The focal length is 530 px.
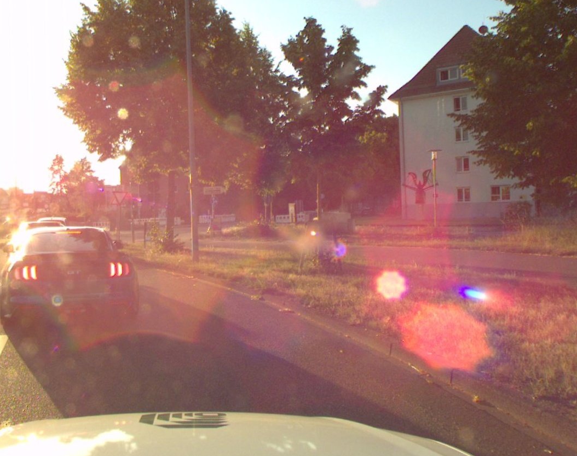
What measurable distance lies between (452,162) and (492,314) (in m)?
46.4

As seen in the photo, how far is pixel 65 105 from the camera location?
18419 millimetres

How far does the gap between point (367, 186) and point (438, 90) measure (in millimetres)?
30189

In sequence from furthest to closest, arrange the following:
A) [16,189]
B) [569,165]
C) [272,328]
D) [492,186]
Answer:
[492,186], [16,189], [569,165], [272,328]

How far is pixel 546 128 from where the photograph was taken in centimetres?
1529

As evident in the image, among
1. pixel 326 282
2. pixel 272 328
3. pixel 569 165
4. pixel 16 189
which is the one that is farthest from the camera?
pixel 16 189

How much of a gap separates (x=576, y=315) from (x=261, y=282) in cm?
472

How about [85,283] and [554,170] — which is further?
[554,170]

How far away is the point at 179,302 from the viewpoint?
901 cm

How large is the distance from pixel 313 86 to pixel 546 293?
5.94m

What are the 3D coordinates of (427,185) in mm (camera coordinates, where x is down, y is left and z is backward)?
(-3934, -12136, -52990)

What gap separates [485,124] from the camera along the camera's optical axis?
16.8m

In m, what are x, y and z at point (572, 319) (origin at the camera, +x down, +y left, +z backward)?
(1.04, -3.19, -7.12)

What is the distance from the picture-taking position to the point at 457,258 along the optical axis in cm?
1524

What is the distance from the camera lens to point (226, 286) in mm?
11208

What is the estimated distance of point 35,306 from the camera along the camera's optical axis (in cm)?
613

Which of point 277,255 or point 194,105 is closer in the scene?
point 277,255

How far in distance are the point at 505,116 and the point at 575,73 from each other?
1.84 meters

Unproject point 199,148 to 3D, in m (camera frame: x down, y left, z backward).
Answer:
(-2.82, 3.29, -18.65)

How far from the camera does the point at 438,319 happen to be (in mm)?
7259

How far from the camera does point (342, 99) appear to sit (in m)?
11.6

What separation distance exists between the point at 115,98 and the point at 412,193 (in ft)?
131

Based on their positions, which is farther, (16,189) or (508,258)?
(16,189)
